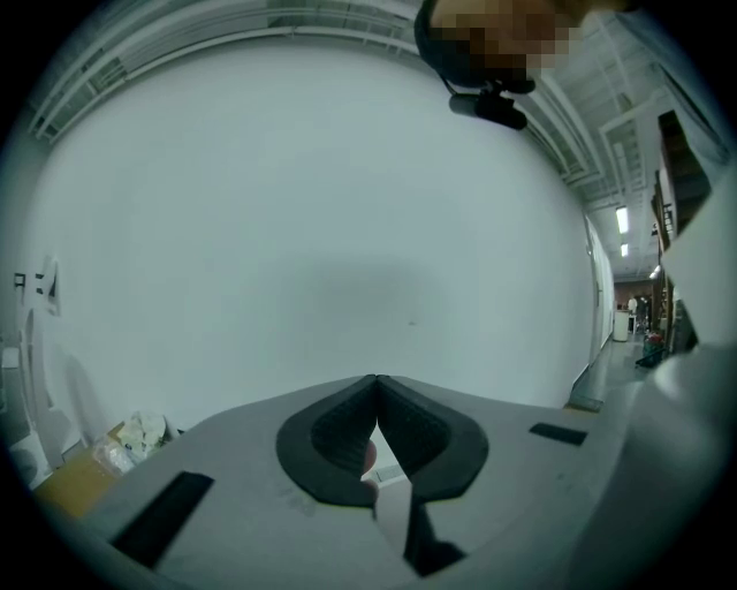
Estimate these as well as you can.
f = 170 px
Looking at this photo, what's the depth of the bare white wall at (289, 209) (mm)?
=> 385
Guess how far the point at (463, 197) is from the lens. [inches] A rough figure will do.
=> 21
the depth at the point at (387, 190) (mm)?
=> 460
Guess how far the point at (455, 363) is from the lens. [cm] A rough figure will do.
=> 49
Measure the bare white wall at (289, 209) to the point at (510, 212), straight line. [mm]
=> 909
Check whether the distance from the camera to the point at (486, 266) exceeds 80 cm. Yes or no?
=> no
